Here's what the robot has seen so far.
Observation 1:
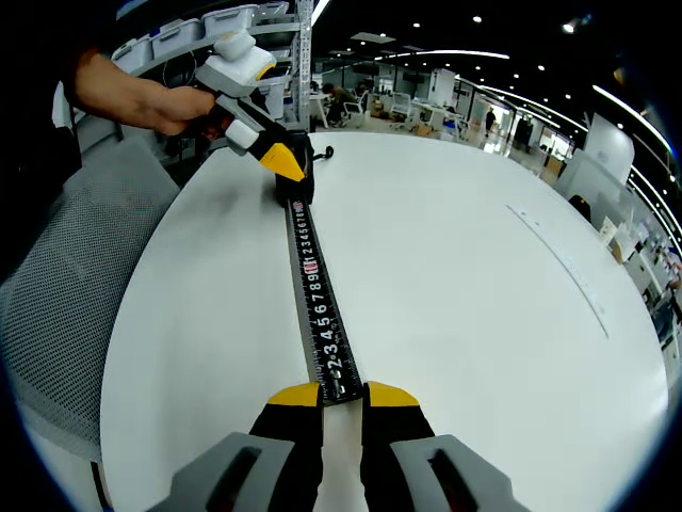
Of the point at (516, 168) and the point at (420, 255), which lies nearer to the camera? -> point at (420, 255)
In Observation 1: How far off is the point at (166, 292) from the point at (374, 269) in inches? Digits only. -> 7.6
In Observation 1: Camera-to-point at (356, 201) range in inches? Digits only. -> 10.7
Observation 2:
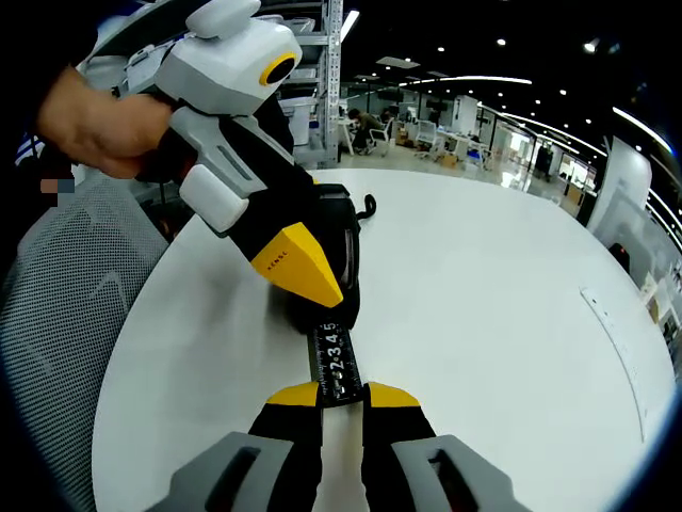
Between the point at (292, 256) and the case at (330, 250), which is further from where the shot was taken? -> case at (330, 250)
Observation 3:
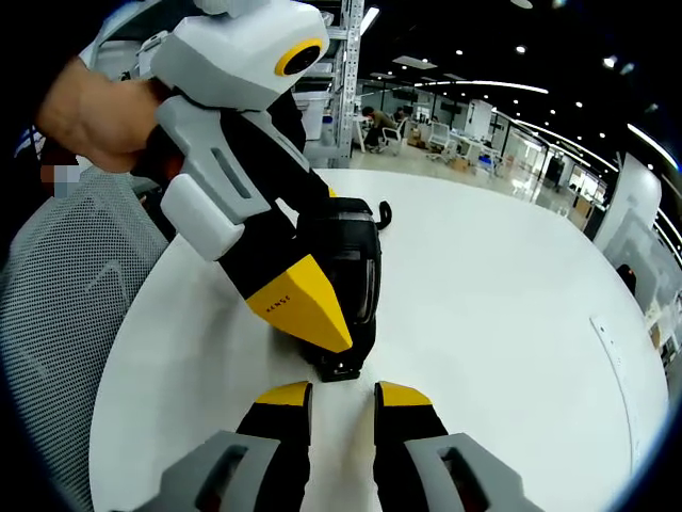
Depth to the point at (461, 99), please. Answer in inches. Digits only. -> 149.2
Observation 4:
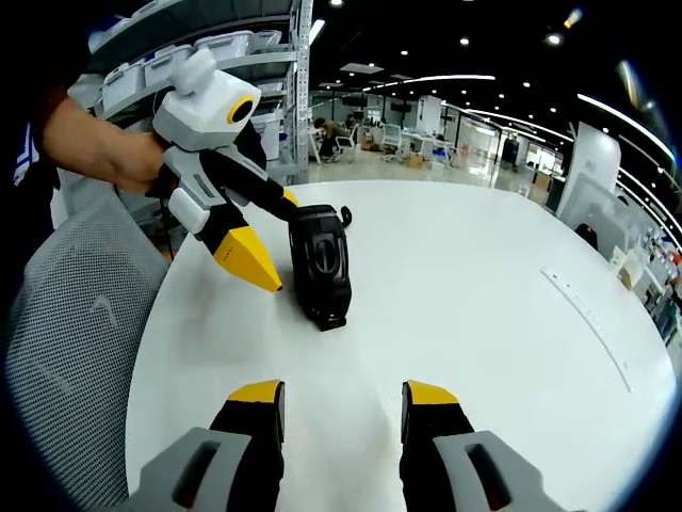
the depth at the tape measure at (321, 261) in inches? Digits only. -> 7.0
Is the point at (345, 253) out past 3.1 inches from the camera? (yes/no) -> Yes
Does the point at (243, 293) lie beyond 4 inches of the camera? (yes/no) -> Yes
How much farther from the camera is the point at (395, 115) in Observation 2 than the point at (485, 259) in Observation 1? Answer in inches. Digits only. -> 160.0
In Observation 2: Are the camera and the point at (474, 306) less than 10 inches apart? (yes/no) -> Yes
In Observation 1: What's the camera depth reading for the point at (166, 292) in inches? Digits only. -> 6.3
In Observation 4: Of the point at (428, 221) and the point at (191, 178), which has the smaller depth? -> point at (191, 178)
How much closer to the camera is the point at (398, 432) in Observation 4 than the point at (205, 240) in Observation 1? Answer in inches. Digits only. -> 3.4
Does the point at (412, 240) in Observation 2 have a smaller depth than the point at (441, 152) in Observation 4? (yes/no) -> Yes
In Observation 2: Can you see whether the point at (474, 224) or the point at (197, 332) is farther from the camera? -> point at (474, 224)
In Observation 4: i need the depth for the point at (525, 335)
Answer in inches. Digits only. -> 7.2
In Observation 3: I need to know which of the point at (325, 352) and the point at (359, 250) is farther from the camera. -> point at (325, 352)
